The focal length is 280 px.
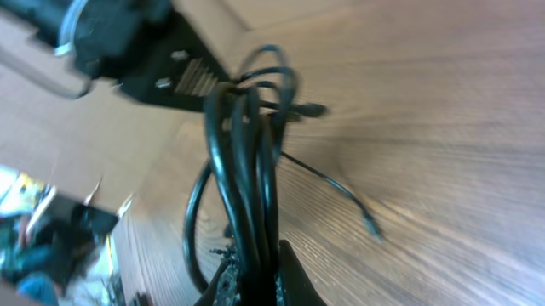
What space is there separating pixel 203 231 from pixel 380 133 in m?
0.369

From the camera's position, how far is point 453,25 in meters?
0.376

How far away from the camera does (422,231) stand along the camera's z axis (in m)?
0.273

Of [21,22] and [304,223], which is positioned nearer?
[21,22]

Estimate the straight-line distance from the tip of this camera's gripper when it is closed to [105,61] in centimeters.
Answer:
13.6

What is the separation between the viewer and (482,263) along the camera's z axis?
230 mm

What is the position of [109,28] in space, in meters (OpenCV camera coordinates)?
(-0.086, -0.065, 0.145)

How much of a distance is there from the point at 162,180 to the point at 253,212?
787mm

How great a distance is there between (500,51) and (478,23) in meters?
0.063

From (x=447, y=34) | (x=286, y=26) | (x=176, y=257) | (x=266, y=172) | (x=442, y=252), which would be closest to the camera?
(x=266, y=172)

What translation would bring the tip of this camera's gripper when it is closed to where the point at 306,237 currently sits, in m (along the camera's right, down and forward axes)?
(0.047, 0.079, 0.269)

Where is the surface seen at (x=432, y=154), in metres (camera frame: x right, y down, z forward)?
(0.180, 0.003, 0.306)

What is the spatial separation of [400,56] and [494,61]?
0.124 metres

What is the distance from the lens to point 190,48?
0.597ft

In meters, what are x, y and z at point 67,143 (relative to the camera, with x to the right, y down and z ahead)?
(-0.572, -0.023, 0.773)

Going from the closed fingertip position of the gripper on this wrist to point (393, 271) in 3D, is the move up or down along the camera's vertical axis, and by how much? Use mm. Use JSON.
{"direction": "down", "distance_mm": 85}

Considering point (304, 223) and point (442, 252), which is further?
point (304, 223)

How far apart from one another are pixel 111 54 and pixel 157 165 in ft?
2.611

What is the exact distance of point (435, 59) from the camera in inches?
14.43

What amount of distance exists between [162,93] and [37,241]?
377.9cm

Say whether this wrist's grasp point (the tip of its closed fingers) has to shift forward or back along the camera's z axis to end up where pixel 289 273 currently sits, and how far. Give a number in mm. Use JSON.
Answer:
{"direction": "back", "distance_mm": 27}

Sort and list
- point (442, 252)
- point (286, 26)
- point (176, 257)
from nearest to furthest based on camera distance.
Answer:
point (442, 252), point (176, 257), point (286, 26)

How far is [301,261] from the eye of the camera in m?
0.351

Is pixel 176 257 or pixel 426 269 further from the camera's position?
pixel 176 257

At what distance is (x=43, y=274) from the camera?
9.050 ft

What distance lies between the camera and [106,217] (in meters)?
3.204

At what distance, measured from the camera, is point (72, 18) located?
0.153 metres
